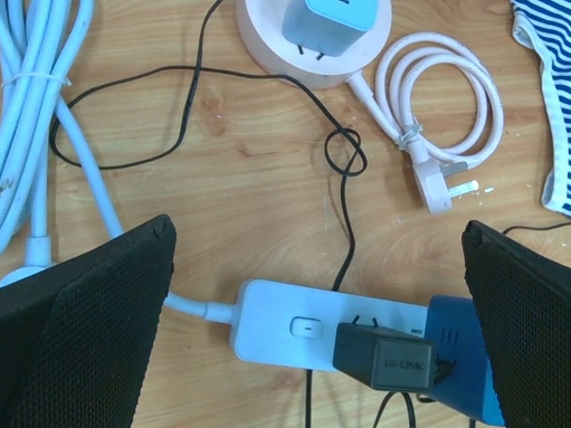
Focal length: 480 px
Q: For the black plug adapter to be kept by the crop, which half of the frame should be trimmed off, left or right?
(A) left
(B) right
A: (A)
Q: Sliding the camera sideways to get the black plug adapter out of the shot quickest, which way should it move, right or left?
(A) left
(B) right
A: (A)
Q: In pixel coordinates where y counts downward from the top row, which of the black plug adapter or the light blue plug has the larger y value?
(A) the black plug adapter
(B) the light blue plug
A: (A)
